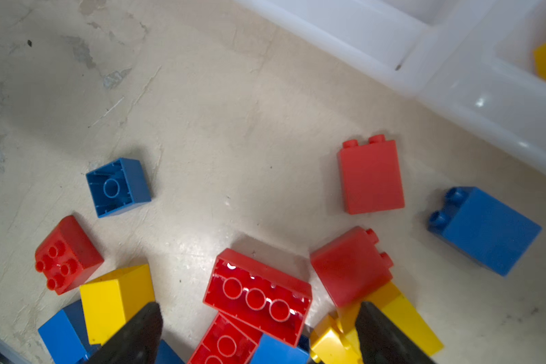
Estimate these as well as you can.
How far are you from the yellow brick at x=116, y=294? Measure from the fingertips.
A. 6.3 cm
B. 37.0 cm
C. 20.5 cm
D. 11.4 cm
D
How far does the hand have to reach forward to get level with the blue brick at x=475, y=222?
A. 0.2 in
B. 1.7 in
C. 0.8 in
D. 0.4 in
B
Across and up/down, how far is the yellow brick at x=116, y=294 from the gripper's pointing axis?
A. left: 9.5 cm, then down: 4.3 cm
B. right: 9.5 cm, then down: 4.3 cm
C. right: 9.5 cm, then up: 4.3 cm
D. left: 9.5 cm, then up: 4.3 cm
A
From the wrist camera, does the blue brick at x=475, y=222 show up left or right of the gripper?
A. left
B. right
B
